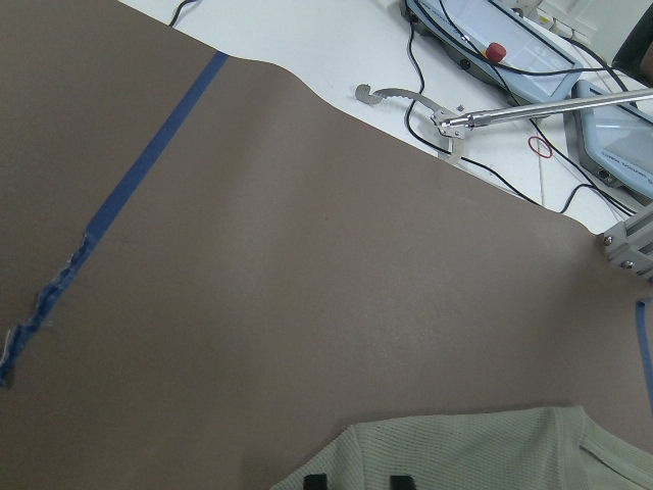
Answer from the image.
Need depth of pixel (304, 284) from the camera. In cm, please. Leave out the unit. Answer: 29.0
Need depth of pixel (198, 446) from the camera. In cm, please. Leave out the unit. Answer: 22.1
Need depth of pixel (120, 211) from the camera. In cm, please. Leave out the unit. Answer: 27.0
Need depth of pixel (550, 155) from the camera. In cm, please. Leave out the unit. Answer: 68.9
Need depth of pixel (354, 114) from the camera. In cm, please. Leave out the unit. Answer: 57.1
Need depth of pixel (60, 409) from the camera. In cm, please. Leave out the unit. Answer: 20.8
